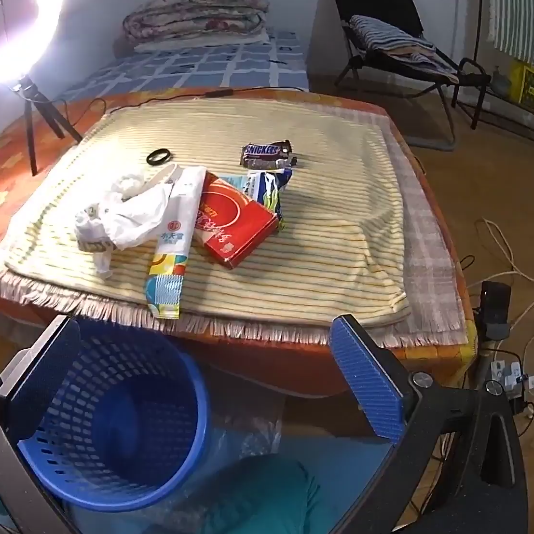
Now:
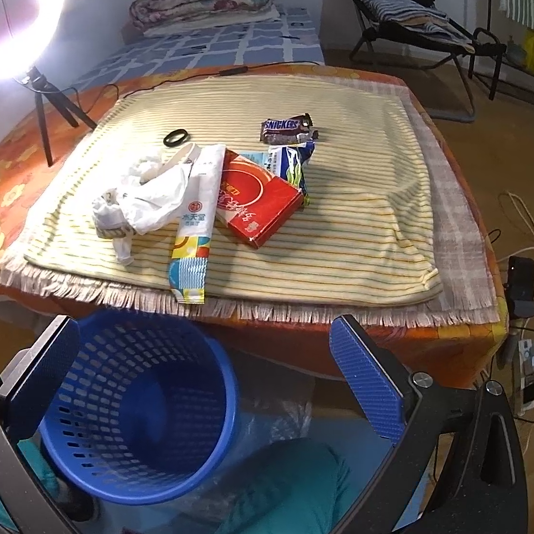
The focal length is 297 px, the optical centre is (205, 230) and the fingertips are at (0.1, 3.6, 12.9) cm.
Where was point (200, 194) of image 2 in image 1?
[179, 213]
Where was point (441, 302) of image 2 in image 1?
[409, 324]
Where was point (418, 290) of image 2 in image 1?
[386, 312]
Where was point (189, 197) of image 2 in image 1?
[169, 216]
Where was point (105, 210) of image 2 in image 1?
[88, 224]
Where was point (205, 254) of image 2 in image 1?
[181, 272]
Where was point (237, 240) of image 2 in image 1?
[212, 260]
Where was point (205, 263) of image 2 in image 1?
[181, 280]
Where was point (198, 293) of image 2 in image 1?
[173, 308]
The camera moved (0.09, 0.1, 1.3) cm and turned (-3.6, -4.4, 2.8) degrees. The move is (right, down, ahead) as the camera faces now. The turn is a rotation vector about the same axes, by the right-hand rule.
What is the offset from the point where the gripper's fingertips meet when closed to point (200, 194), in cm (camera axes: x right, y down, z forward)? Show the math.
Match in image 1: (179, 213)
Lens distortion: small
Corrected for the turn = (179, 213) rotated by (3.6, 4.4, -2.8) degrees = (201, 195)
Parallax in x = 201 - 200 = 1 px, too small to triangulate
Depth by eye: about 32.1 cm
Right of the camera = (x - centre x) * depth / focal length = (200 - 205) * 32.1 / 297 = -0.5 cm
Down from the camera = (y - centre y) * depth / focal length = (194 - 230) * 32.1 / 297 = -3.9 cm
Offset = (right, down, depth) - fingertips = (-0.5, -3.9, 32.1) - (0.1, 3.6, 12.9) = (-0.6, -7.5, 19.2) cm
Between the fingers? no
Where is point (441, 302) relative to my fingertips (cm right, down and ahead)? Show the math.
Match in image 1: (409, 324)
Lens distortion: too large to triangulate
Depth by eye: about 22.2 cm
Right of the camera: about 23.7 cm
Down from the camera: about 7.2 cm
Offset = (right, down, depth) - fingertips = (23.7, 7.2, 22.2) - (0.1, 3.6, 12.9) = (23.6, 3.6, 9.3) cm
Between the fingers? no
